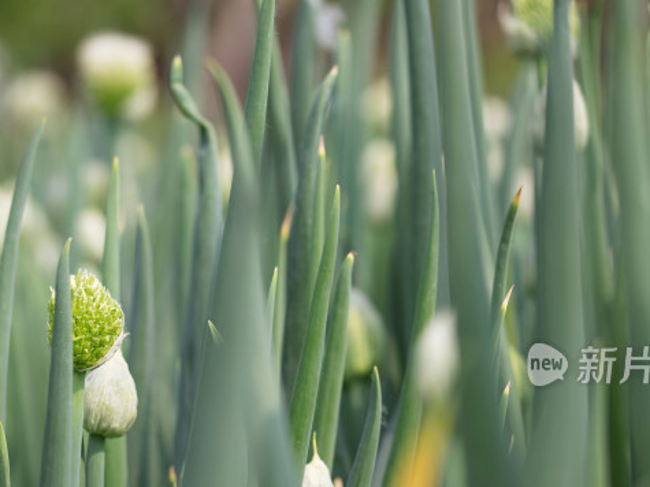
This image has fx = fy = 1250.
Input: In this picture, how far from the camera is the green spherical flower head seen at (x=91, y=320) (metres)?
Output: It's roughly 0.39 m from the lens.
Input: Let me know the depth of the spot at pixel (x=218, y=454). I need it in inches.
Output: Its depth is about 11 in.
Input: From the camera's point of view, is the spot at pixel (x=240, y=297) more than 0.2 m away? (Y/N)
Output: Y
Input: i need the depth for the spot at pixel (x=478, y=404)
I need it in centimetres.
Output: Around 28 cm.
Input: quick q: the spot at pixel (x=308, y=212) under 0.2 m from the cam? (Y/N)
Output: N
